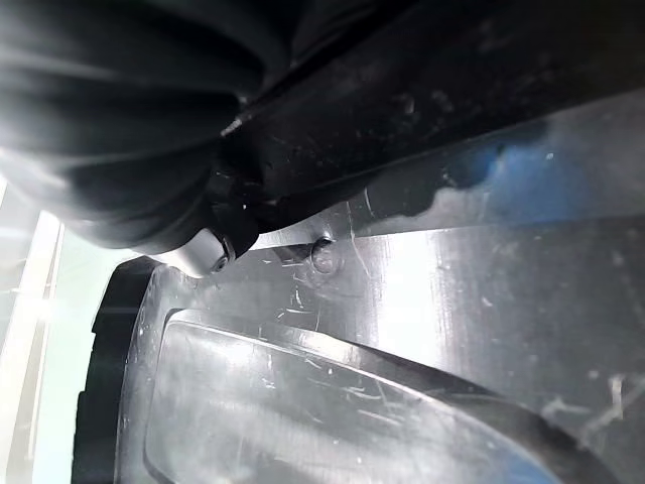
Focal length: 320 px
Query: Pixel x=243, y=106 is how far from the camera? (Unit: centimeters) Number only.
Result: 7.6
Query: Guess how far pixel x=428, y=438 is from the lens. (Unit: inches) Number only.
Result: 3.4
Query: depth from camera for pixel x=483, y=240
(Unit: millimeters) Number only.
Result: 70
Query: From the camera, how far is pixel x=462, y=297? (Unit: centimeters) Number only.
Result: 7.8
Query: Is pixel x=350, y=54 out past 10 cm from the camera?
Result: No
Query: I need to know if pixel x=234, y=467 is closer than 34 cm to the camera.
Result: Yes
